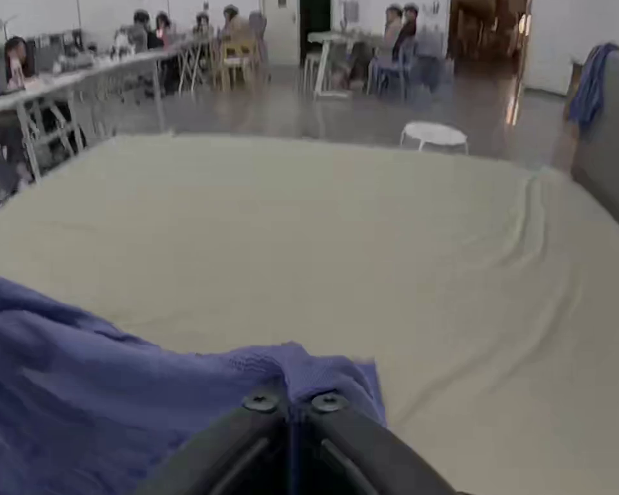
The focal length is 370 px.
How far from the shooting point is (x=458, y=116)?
3910mm

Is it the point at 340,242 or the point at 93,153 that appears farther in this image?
the point at 93,153

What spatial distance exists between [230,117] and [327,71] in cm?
162.3

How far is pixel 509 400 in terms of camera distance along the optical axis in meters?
0.469

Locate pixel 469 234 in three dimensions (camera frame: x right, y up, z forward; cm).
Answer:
(38.7, 2.7, 83.6)

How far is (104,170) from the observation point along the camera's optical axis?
115.0 centimetres

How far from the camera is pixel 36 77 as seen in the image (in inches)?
76.51

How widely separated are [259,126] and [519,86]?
5478 mm

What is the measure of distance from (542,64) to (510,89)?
898 millimetres

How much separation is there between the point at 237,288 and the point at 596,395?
662mm

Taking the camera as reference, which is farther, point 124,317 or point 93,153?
point 93,153

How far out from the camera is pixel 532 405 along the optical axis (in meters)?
0.456

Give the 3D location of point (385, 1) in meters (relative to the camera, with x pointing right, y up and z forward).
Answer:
(1.405, 4.342, 5.490)

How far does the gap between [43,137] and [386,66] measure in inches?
144.83

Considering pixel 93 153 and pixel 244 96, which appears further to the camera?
pixel 244 96

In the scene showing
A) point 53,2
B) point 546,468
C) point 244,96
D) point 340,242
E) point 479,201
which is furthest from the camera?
point 53,2

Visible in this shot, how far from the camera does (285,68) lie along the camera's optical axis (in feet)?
20.710

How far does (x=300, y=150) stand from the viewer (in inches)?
51.06

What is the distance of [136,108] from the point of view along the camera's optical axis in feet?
13.427

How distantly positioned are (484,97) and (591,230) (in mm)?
5151

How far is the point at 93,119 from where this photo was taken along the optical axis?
283.4 centimetres

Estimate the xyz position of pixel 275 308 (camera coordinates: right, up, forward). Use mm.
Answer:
(-59, -107, 637)

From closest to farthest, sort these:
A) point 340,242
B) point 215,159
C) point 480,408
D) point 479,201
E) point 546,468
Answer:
point 546,468 → point 480,408 → point 340,242 → point 479,201 → point 215,159
